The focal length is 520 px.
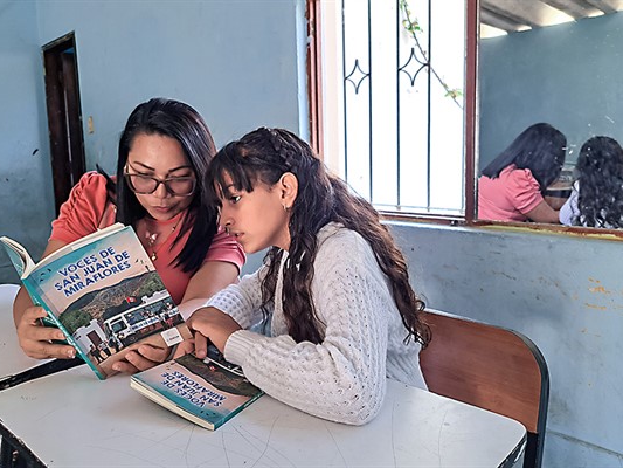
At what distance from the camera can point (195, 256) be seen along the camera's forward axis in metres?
1.33

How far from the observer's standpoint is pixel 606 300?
4.06 ft

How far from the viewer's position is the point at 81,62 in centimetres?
307

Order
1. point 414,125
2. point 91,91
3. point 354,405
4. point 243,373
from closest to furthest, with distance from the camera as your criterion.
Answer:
point 354,405
point 243,373
point 414,125
point 91,91

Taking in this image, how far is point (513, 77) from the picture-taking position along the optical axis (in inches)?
55.1

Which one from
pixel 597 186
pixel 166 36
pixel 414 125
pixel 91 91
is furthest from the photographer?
pixel 91 91

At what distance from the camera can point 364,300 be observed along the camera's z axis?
2.47 feet

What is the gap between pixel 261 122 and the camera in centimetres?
203

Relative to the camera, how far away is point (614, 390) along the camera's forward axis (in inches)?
49.1

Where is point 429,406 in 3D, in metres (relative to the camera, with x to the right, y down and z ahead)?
(0.17, 0.25, 0.74)

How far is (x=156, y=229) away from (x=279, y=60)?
2.88ft

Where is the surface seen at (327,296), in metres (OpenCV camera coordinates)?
(0.02, 0.09, 0.77)

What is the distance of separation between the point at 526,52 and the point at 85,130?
2.73 m

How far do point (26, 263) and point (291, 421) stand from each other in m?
0.47

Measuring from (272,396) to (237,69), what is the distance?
159 cm

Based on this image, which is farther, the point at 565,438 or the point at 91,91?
the point at 91,91

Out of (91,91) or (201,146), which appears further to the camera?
(91,91)

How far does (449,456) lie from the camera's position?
2.01ft

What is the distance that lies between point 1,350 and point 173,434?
65 centimetres

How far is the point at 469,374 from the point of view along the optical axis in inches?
37.1

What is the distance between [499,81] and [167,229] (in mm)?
987

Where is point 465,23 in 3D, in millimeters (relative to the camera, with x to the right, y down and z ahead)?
(434, -590, 1445)

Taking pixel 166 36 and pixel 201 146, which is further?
pixel 166 36
